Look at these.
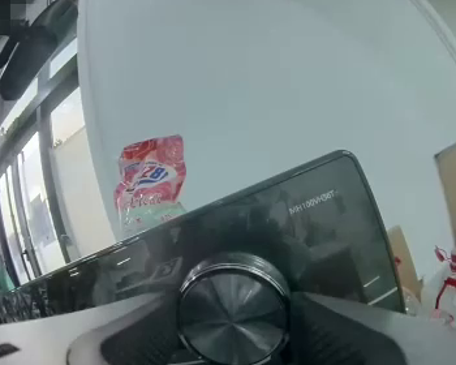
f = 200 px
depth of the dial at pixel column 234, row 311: 3.6 inches.
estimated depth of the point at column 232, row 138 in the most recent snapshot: 37.7 inches.
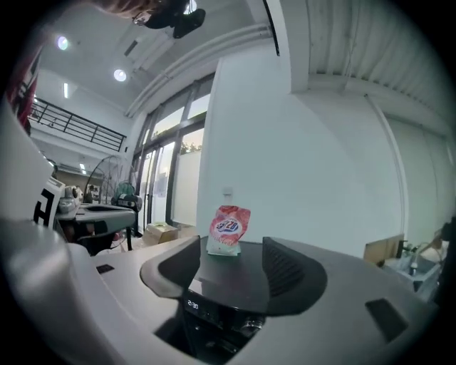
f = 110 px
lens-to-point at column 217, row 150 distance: 50.9 inches.
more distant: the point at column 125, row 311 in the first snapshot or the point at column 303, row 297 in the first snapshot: The point at column 303, row 297 in the first snapshot.
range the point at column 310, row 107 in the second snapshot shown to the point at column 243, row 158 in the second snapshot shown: 40.5 inches.
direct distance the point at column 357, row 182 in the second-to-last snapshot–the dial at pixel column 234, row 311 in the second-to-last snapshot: 4.3 inches.
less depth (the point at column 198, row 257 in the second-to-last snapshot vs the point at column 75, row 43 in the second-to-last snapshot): The point at column 198, row 257 in the second-to-last snapshot.
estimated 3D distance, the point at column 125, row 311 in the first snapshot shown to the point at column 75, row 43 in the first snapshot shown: 113.4 inches.
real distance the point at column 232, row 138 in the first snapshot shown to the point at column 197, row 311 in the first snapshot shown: 35.9 inches.
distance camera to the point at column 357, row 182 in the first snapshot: 4.4 inches.
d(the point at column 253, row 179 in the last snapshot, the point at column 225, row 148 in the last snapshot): 20.1 inches.
